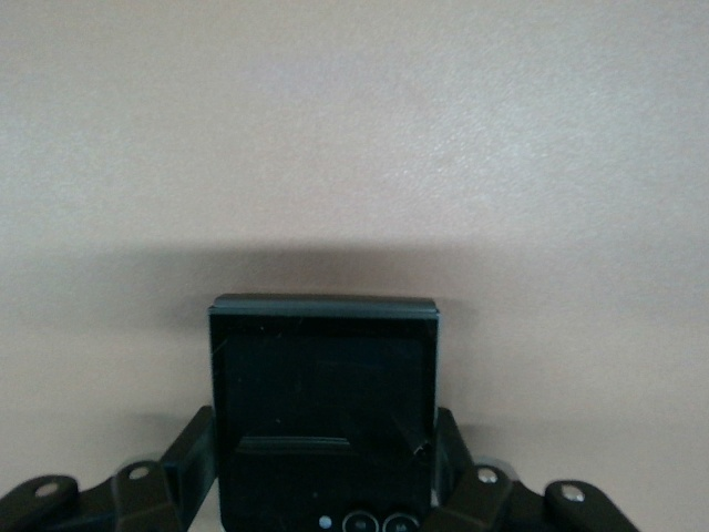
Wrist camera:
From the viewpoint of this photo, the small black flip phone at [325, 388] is 13.5 centimeters away.
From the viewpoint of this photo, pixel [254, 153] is 14.6 centimeters away.
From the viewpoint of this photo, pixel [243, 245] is 15.0 centimeters away.
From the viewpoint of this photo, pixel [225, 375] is 13.6 centimeters away.
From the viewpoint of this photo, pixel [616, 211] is 13.9 centimeters away.
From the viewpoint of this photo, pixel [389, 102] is 14.0 centimeters away.
